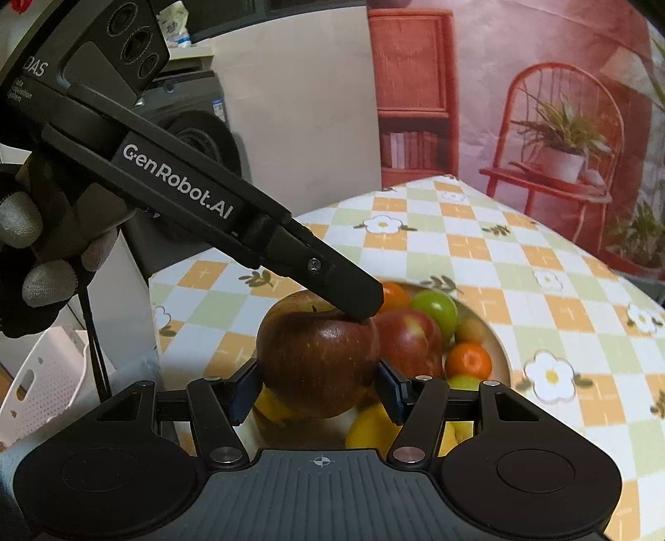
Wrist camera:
A gripper closing on the red apple located at (317, 357) needs an opening of about 2.1 inches.
In this image, the depth of the fruit plate located at (257, 433) is roughly 8.2 inches.
Of the red apple located at (317, 357) and the green fruit located at (437, 305), the more remote from the camera is the green fruit.
